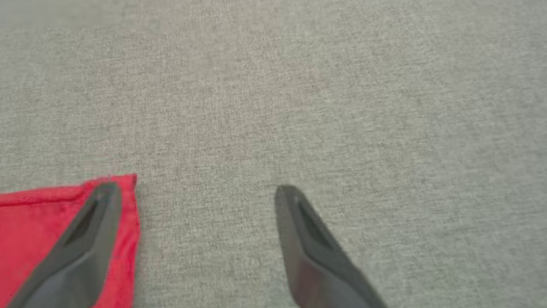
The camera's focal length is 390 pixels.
> Tell me which of pixel [176, 302] and pixel [358, 152] sits nearer to the lens.
pixel [176, 302]
> Is pixel [226, 158] nearer the camera than pixel [92, 10] is? (Y/N)
Y
> If I'm looking through this camera, how far away is pixel [84, 93]? [millimetres]
approximately 192 mm
> From the camera, how far is pixel [491, 273]? [millimetres]
approximately 150 mm
> From this vantage point, how far off is pixel [541, 100]? [millimetres]
approximately 198 mm
